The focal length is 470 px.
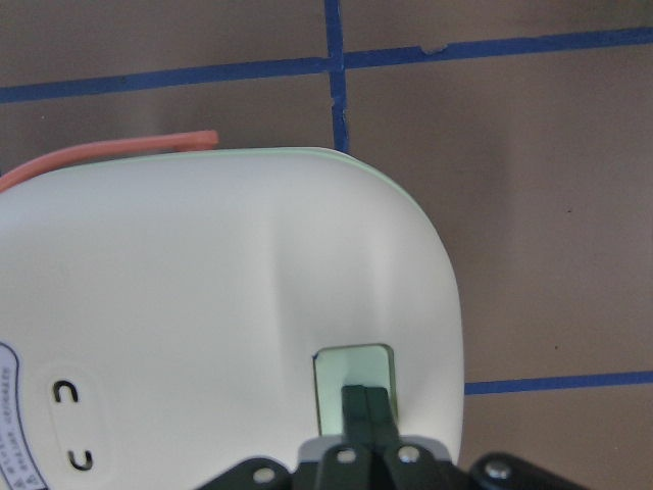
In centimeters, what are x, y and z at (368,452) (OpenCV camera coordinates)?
(0.9, 5.2, 11.7)

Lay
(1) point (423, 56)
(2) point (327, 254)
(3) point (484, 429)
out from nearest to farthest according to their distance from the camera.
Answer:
(2) point (327, 254) → (1) point (423, 56) → (3) point (484, 429)

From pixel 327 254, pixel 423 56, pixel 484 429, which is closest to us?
pixel 327 254

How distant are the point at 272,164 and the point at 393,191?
41 mm

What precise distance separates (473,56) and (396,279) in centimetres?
21.0

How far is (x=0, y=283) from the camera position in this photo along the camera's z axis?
146 mm

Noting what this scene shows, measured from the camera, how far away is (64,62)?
1.001ft

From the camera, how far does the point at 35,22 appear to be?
299 mm

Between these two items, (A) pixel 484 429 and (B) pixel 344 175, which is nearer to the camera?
(B) pixel 344 175

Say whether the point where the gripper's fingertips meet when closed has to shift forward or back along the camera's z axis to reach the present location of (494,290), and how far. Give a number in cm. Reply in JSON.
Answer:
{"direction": "forward", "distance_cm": 17.5}

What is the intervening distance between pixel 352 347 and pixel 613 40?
0.276m

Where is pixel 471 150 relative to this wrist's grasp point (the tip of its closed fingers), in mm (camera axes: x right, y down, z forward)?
(81, -121, 153)

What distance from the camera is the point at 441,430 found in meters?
0.162

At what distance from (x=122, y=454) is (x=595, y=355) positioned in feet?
1.061

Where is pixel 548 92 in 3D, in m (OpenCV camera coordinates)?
(0.139, -0.096, 0.303)

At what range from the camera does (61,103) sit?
0.311m

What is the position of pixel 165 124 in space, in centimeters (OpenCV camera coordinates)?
(-11.1, -7.8, 31.3)

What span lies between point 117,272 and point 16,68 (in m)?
0.246

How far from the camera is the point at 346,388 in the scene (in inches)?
6.16

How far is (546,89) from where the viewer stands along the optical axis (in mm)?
303

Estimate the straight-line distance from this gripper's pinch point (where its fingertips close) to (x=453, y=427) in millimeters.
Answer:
33

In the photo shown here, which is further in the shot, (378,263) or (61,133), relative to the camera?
(61,133)

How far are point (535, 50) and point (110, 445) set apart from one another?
311 mm

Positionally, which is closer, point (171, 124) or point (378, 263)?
point (378, 263)

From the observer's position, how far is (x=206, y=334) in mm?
148

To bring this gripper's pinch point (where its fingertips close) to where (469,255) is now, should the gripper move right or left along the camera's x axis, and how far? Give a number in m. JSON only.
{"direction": "right", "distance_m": 0.085}

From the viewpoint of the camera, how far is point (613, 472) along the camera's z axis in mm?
368
